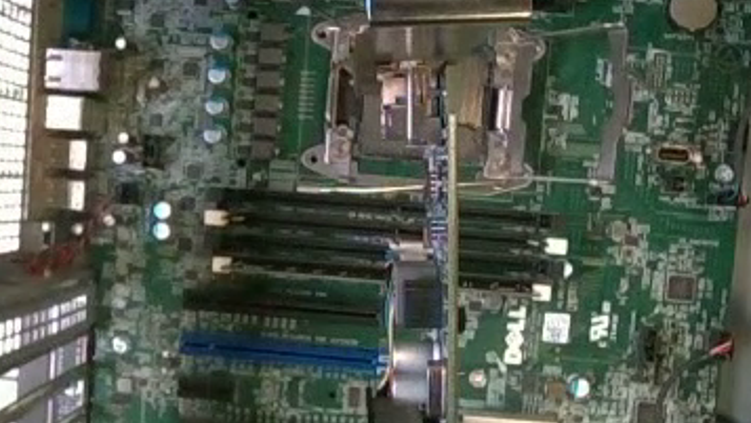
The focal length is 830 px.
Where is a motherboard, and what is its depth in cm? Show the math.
Position in the image: (270, 125)
Edge pixels: (96, 226), (733, 237)
Size in the image = sqrt((733 - 96)^2 + (237 - 226)^2) = 637 px
Physical size: about 28.4 cm
Depth = focal length * physical size / size in the image = 830 * 28.4 / 637 = 37.0 cm
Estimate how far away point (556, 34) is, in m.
0.356
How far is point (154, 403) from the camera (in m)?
0.385
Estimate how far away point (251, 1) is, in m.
0.369
